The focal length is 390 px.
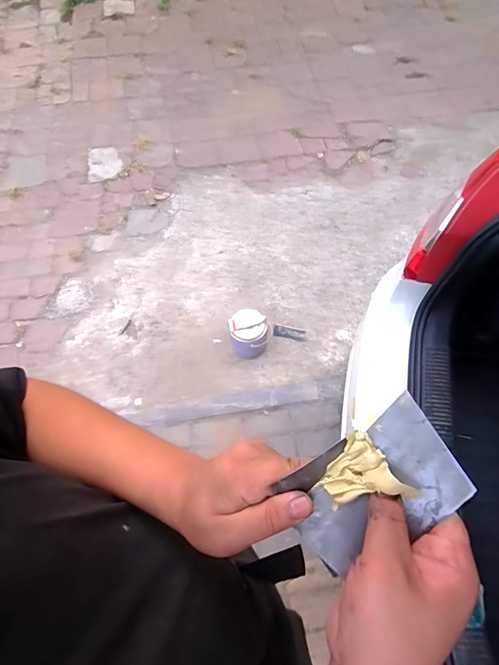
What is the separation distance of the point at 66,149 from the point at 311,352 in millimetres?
1949

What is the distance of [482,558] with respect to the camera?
866 mm

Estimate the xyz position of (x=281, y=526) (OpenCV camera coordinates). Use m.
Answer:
(0.022, 0.136, 0.270)

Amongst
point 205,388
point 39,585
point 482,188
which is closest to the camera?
point 39,585

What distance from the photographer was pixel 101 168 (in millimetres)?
2286

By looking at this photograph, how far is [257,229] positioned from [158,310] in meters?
0.668

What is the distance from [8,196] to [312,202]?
1.722 metres

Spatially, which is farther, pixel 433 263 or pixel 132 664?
pixel 433 263

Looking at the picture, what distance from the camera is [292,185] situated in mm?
2159

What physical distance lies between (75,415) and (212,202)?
6.289ft

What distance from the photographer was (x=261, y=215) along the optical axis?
206.9 centimetres

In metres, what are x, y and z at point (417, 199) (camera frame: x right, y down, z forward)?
(0.888, -0.706, 2.050)

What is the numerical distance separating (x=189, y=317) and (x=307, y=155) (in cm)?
124.4

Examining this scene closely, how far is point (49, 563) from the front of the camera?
0.235 meters

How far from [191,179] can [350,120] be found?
1.057 m

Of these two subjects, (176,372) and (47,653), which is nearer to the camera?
(47,653)

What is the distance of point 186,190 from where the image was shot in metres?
2.172

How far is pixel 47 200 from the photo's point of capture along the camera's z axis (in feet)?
7.189

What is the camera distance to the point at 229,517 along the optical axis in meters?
0.275

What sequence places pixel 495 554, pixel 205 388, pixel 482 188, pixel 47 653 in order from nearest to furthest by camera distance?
pixel 47 653 → pixel 482 188 → pixel 495 554 → pixel 205 388

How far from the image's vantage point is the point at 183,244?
1988 mm

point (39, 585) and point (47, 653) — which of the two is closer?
point (47, 653)

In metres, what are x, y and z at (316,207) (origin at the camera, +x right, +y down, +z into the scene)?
(0.359, -0.668, 2.064)
